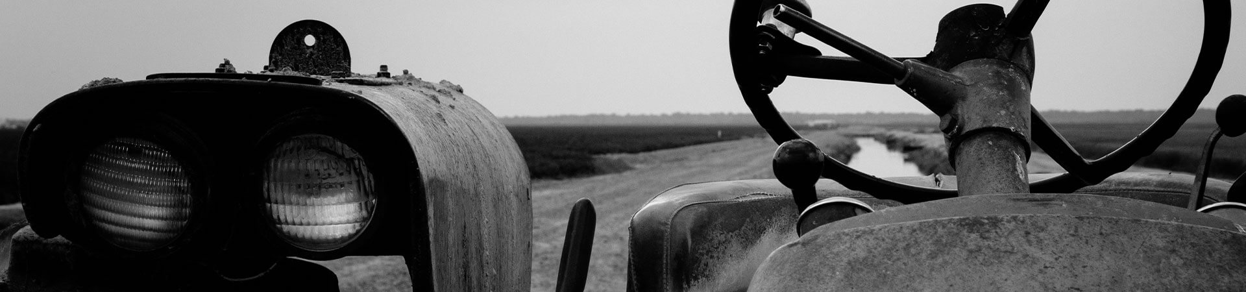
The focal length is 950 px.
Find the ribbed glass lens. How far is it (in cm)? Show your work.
Pixel: (318, 191)
Opposite edges: (287, 140), (348, 243)
Apparent span = √((348 - 287)² + (243 - 140)²) = 120 px
True span ≈ 10.0 cm
Distance = focal length × true span / apparent span = 950 × 10.0 / 120 = 79.2 cm
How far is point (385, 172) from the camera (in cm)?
77.4
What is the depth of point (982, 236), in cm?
57.7
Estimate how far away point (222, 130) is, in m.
0.808
